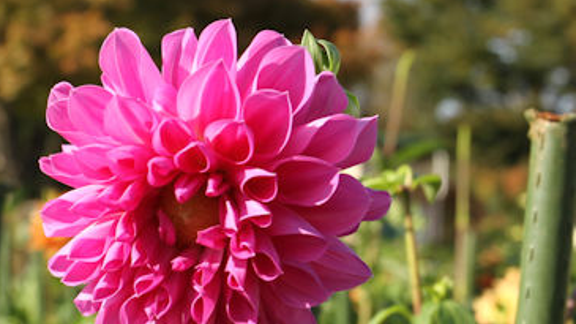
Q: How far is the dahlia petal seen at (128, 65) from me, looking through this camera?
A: about 60.1 cm
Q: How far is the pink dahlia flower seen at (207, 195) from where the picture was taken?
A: about 58.8 cm
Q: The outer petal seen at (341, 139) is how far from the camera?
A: about 57.7 cm
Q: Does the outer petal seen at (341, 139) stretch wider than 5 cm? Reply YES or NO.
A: NO
